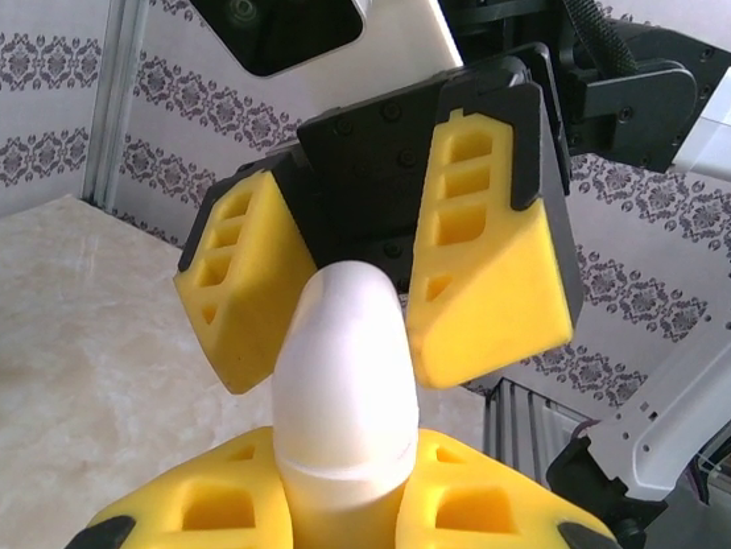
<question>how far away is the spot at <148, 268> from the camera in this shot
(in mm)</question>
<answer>707 mm</answer>
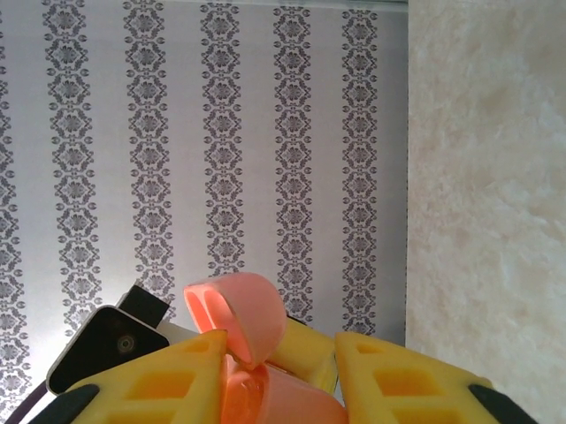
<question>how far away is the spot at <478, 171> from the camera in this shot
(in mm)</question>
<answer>442 mm</answer>
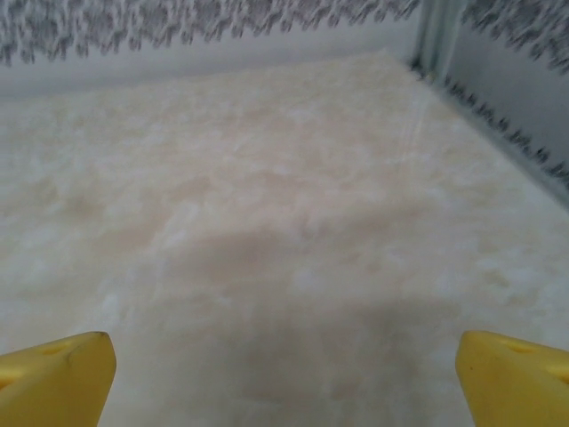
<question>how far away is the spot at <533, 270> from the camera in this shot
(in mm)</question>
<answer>202 mm</answer>
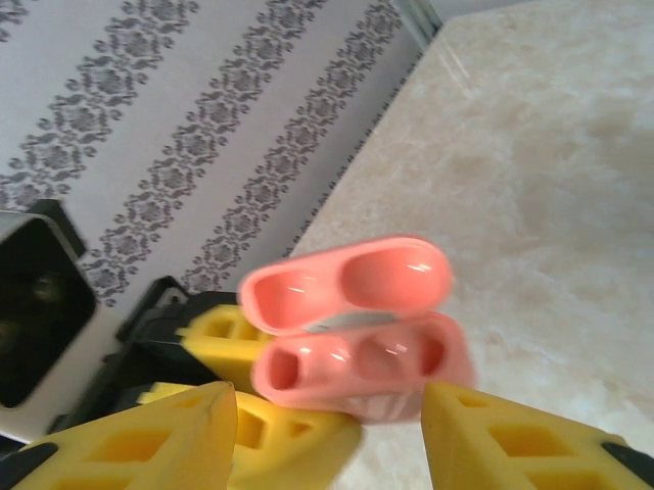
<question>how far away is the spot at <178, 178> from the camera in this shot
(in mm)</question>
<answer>601 mm</answer>
